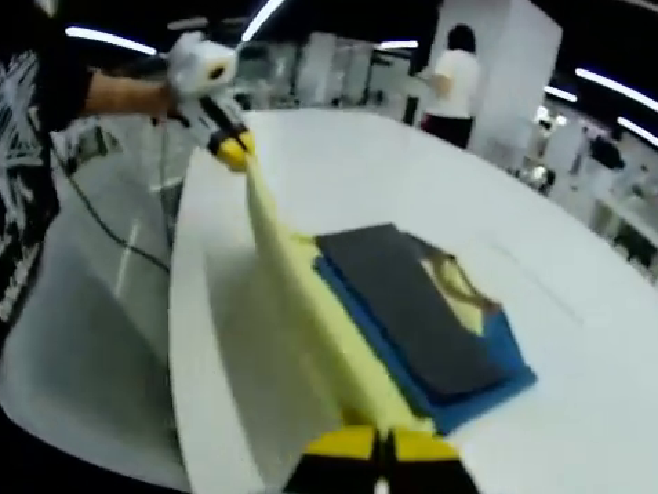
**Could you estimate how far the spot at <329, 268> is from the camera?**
0.389 meters

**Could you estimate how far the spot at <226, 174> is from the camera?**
0.679 meters

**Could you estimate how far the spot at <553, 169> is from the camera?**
1.850 meters

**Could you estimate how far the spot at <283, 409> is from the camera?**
0.224 meters

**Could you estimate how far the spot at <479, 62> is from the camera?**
2.220 meters

